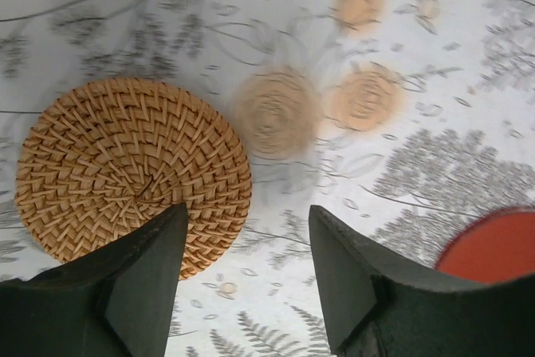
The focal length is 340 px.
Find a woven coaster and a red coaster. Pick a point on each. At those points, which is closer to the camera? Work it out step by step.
Woven coaster: pixel (134, 149), depth ≈ 13.9 cm
Red coaster: pixel (517, 243), depth ≈ 19.4 cm
Comparison: 13.9 < 19.4
Answer: woven coaster
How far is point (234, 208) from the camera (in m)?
0.156
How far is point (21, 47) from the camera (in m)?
0.125
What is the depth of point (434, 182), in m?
0.171
